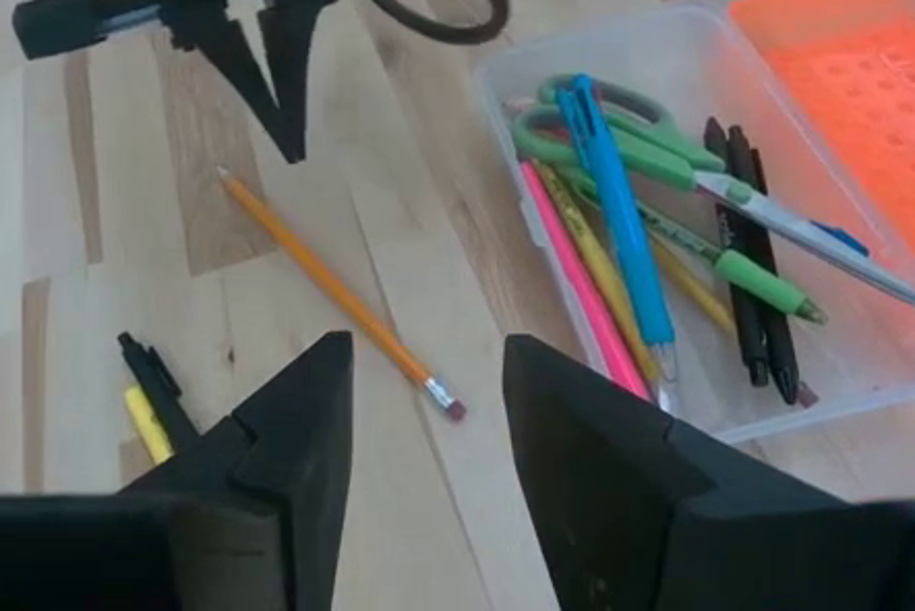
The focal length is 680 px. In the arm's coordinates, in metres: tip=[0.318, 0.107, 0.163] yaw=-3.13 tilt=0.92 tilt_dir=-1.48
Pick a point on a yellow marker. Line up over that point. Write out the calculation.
Yellow marker: pixel (154, 438)
Going straight down, the gripper lands at: (442, 537)
Error right in the picture: about -0.121 m
Error up in the picture: about 0.039 m
Picture right, in the arm's axes = (cos(yaw), sin(yaw)) = (cos(-3.13), sin(-3.13)) = (-1.000, -0.012)
Picture up, in the arm's axes = (-sin(yaw), cos(yaw)) = (0.012, -1.000)
Move = error right * picture right + error up * picture up = -0.121 * (-1.000, -0.012) + 0.039 * (0.012, -1.000) = (0.121, -0.038) m
Target = tip + move = (0.318, 0.107) + (0.121, -0.038) = (0.439, 0.069) m
Length of the move = sqrt(0.121^2 + (-0.038)^2) = 0.127 m
Lined up already (within 0.02 m)? 0.127 >= 0.02, so no
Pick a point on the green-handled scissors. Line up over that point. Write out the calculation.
Green-handled scissors: pixel (665, 156)
Going straight down, the gripper lands at: (442, 537)
Error right in the picture: about 0.112 m
Error up in the picture: about 0.157 m
Picture right, in the arm's axes = (cos(yaw), sin(yaw)) = (cos(-3.13), sin(-3.13)) = (-1.000, -0.012)
Picture up, in the arm's axes = (-sin(yaw), cos(yaw)) = (0.012, -1.000)
Move = error right * picture right + error up * picture up = 0.112 * (-1.000, -0.012) + 0.157 * (0.012, -1.000) = (-0.110, -0.158) m
Target = tip + move = (0.318, 0.107) + (-0.110, -0.158) = (0.208, -0.051) m
Length of the move = sqrt((-0.110)^2 + (-0.158)^2) = 0.193 m
Lined up already (within 0.02 m)? 0.193 >= 0.02, so no
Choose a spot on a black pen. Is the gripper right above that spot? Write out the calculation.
Black pen: pixel (717, 141)
Going straight down, the gripper lands at: (442, 537)
Error right in the picture: about 0.145 m
Error up in the picture: about 0.177 m
Picture right, in the arm's axes = (cos(yaw), sin(yaw)) = (cos(-3.13), sin(-3.13)) = (-1.000, -0.012)
Picture up, in the arm's axes = (-sin(yaw), cos(yaw)) = (0.012, -1.000)
Move = error right * picture right + error up * picture up = 0.145 * (-1.000, -0.012) + 0.177 * (0.012, -1.000) = (-0.143, -0.179) m
Target = tip + move = (0.318, 0.107) + (-0.143, -0.179) = (0.175, -0.072) m
Length of the move = sqrt((-0.143)^2 + (-0.179)^2) = 0.229 m
Lined up (within 0.02 m)? 0.229 >= 0.02, so no
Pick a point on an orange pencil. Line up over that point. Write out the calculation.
Orange pencil: pixel (255, 208)
Going straight down, the gripper lands at: (442, 537)
Error right in the picture: about -0.088 m
Error up in the picture: about 0.161 m
Picture right, in the arm's axes = (cos(yaw), sin(yaw)) = (cos(-3.13), sin(-3.13)) = (-1.000, -0.012)
Picture up, in the arm's axes = (-sin(yaw), cos(yaw)) = (0.012, -1.000)
Move = error right * picture right + error up * picture up = -0.088 * (-1.000, -0.012) + 0.161 * (0.012, -1.000) = (0.090, -0.160) m
Target = tip + move = (0.318, 0.107) + (0.090, -0.160) = (0.408, -0.053) m
Length of the move = sqrt(0.090^2 + (-0.160)^2) = 0.184 m
Lined up already (within 0.02 m)? 0.184 >= 0.02, so no
